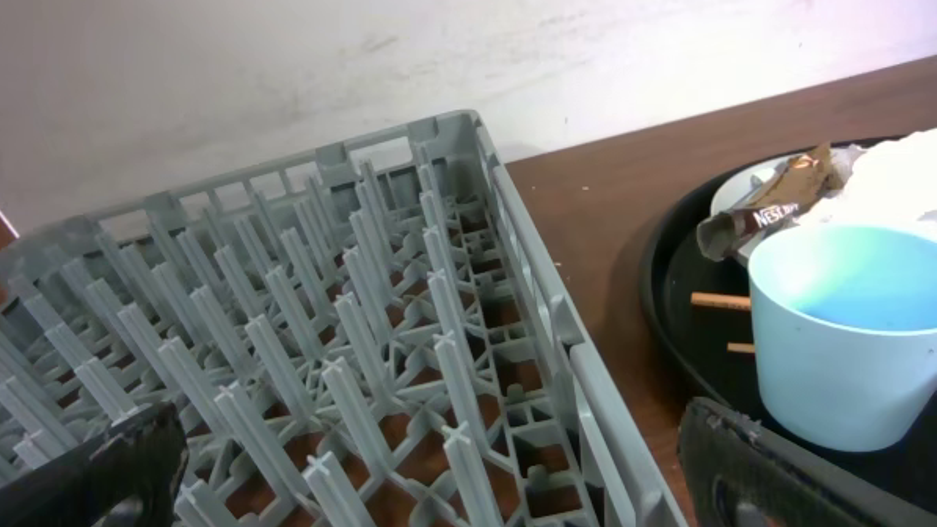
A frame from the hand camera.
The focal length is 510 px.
- Test item: indicate whether the blue cup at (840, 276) is located left or right of the gripper. Use a full sentence.
- To bring the tool in line with the blue cup, nudge it right.
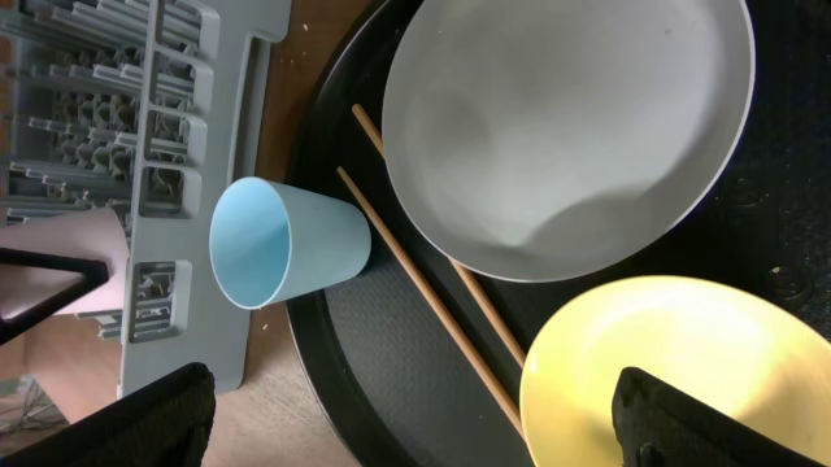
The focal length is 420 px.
- Test item: indicate whether the bowl at (566, 103) is located left or right of the gripper. Use a full sentence.
- To bring the tool in line with the bowl at (566, 103), nudge it right.
